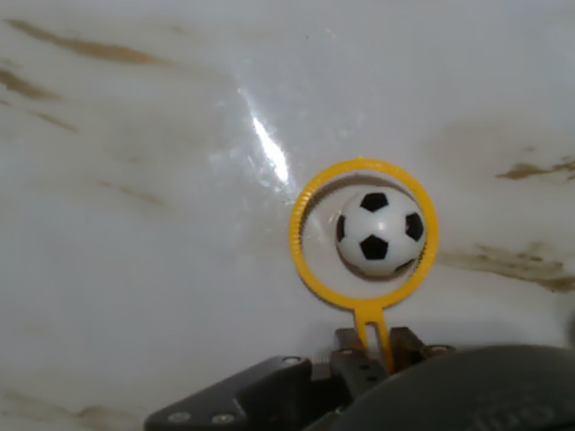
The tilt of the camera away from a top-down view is 3 deg.
